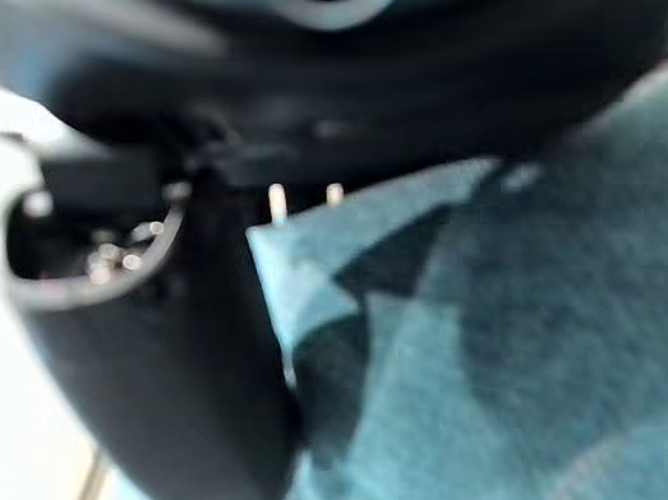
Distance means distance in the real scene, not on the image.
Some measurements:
The vector from pixel column 530, row 491 to pixel column 284, row 97 has a length of 81 mm.
The vector from pixel column 634, row 380 to pixel column 436, row 19 has a length of 70 mm.
The vector from pixel column 616, row 177 to pixel column 662, row 433 has a length of 48 mm.
